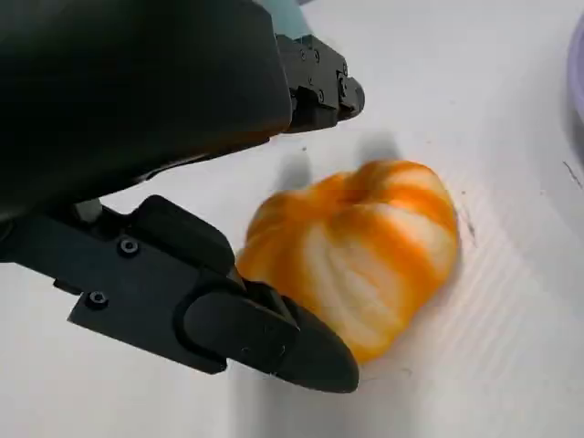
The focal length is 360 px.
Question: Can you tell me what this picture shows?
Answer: A black robotic gripper is reaching around a puffy orange-and-white striped object that looks like bread, with part of a purple rounded item at the right edge and a bit of something teal at the top.

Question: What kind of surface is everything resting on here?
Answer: It's a plain white surface with a few small dark marks.

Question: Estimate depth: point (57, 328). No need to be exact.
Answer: Measured from the camera, point (57, 328) is 313mm away.

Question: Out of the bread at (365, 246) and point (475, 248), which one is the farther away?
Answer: Comparing the bread at (365, 246) with point (475, 248), the object at greater depth is point (475, 248).

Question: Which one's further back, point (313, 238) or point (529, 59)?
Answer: Comparing point (313, 238) with point (529, 59), the object at greater depth is point (529, 59).

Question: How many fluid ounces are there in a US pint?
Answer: There are 16 US fluid ounces in a US pint.

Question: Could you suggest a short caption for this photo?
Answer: Gripper over an orange-and-white bread-like object

